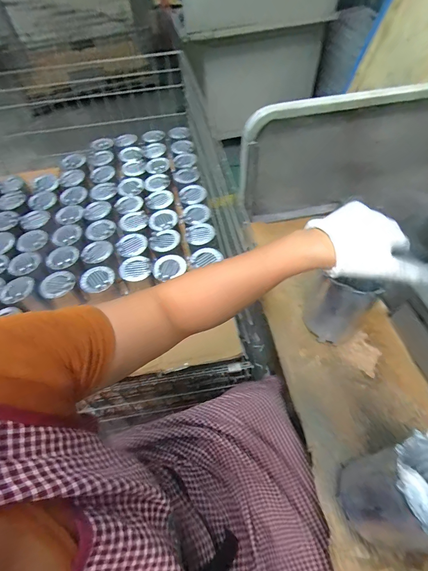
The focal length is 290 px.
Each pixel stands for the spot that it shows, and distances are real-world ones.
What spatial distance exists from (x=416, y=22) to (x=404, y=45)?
0.286 feet

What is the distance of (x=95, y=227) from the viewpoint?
0.921 m

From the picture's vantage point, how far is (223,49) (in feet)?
5.263

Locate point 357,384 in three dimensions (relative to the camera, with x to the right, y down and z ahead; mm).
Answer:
(217, 149, 444)

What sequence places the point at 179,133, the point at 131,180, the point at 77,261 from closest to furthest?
1. the point at 77,261
2. the point at 131,180
3. the point at 179,133

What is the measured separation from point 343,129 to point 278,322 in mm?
376

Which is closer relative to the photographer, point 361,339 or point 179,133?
point 361,339

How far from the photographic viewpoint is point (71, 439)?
0.247 meters

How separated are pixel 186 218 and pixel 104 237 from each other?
0.257 meters

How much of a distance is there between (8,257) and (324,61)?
2002 millimetres

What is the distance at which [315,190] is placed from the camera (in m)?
0.654

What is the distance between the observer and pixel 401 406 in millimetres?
424

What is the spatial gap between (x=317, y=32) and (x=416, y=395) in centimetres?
196.6

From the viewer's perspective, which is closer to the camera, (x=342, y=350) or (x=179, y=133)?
(x=342, y=350)

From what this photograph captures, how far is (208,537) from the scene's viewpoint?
380 mm

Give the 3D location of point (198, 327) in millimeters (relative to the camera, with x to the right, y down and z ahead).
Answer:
(-20, 54, 376)

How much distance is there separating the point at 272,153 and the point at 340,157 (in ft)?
0.489

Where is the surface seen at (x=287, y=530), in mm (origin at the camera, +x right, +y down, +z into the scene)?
(118, 389, 469)

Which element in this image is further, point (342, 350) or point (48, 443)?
point (342, 350)

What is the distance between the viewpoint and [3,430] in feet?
0.661

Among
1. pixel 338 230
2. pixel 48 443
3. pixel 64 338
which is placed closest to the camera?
pixel 48 443

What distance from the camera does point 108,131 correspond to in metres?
1.230

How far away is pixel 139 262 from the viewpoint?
0.832 m
